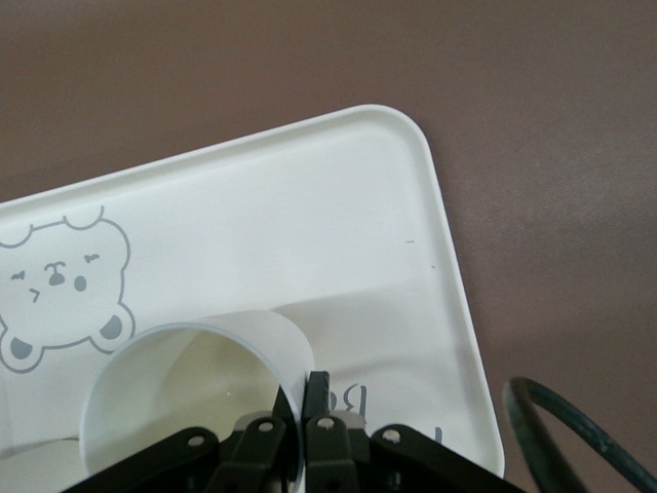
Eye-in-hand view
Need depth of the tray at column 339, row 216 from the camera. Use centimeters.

22.6 cm

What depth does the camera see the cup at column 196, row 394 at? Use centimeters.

18.9 cm

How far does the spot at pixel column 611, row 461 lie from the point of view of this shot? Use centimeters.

20.0 cm

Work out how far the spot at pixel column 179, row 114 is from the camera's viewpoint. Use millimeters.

248 mm

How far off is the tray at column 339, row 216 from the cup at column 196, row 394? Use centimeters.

11.8 cm

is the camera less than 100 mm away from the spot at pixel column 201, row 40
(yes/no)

no

